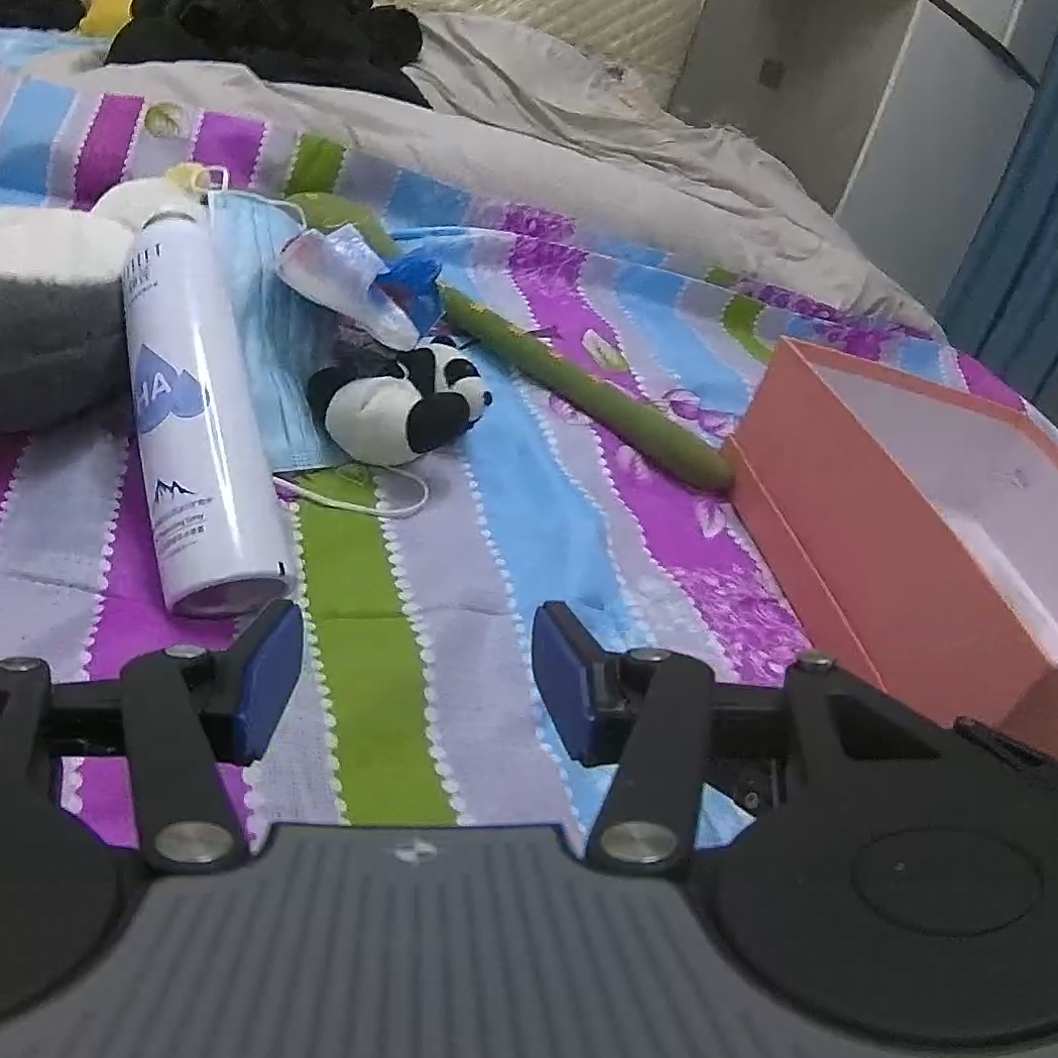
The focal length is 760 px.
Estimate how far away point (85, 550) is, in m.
0.34
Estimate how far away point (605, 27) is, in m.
1.90
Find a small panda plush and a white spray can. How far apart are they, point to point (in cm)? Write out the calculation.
Small panda plush: pixel (389, 407), depth ≈ 43.1 cm
White spray can: pixel (210, 485), depth ≈ 32.6 cm
Difference in the image plane ≈ 8.5 cm
Depth difference = 43.1 - 32.6 = 10.5 cm
Total distance = √(difference in the image plane² + depth difference²) = √(8.5² + 10.5²) = 13.5 cm
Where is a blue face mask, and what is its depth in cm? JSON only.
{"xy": [288, 335], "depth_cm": 46.8}
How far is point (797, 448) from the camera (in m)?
0.46
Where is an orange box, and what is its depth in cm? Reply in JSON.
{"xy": [938, 549], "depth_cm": 32.6}
